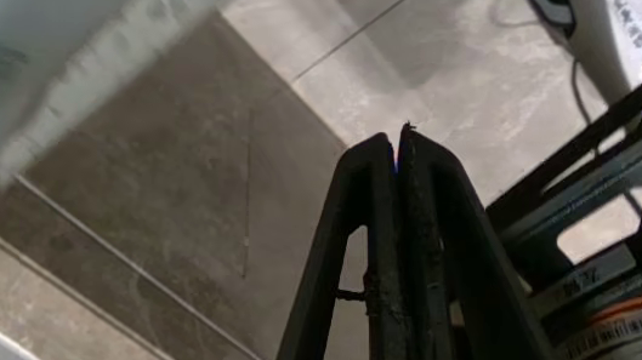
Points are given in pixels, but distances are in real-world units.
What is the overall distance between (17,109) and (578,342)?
0.622 ft

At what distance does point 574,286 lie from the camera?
258mm

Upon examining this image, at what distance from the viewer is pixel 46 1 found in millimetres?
115

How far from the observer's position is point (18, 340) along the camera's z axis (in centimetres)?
54.1

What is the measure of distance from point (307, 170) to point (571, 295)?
0.81 meters

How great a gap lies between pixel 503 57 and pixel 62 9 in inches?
43.62

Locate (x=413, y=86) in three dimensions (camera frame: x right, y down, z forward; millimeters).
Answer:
(139, -140, 1190)

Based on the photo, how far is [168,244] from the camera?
26.18 inches

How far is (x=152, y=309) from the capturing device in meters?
0.59

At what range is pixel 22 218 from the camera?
0.53 metres

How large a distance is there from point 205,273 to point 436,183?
0.59 metres

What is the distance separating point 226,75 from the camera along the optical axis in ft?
3.27

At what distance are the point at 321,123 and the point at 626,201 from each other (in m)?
0.97

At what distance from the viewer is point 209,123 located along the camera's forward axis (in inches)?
34.39

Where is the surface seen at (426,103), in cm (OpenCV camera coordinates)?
(16.1, -11.7, 121.0)

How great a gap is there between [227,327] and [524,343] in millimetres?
600

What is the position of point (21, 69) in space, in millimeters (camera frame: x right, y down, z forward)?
(-46, -17, 121)

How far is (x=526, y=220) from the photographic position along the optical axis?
260 millimetres
